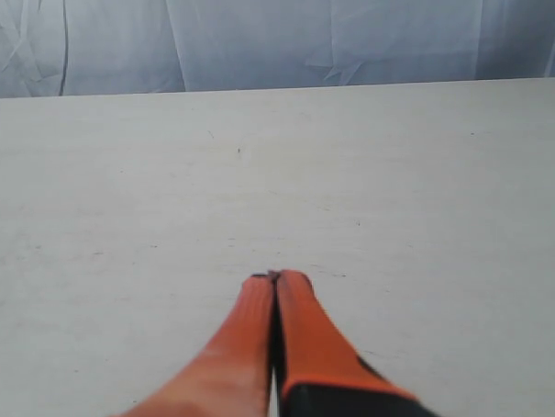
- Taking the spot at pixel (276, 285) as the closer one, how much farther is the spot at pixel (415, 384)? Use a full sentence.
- Relative to the spot at pixel (276, 285), the spot at pixel (415, 384) is further back by 6.8in.
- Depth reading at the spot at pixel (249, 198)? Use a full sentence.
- The picture puts the spot at pixel (249, 198) at a depth of 17.5in.
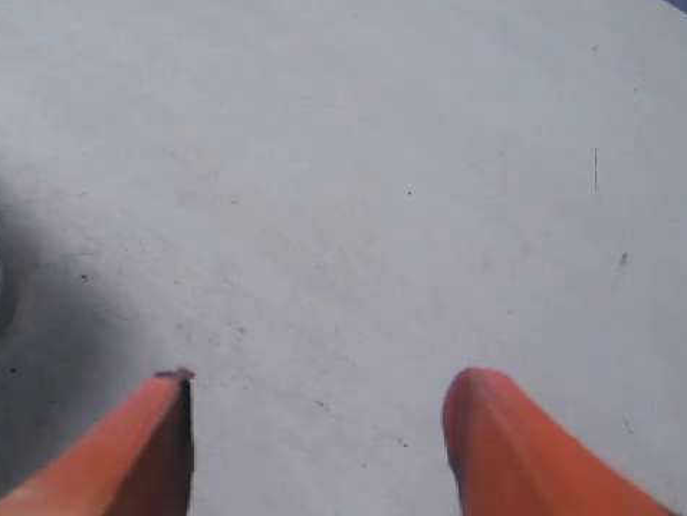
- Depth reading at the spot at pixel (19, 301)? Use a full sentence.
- The picture puts the spot at pixel (19, 301) at a depth of 14.6in.
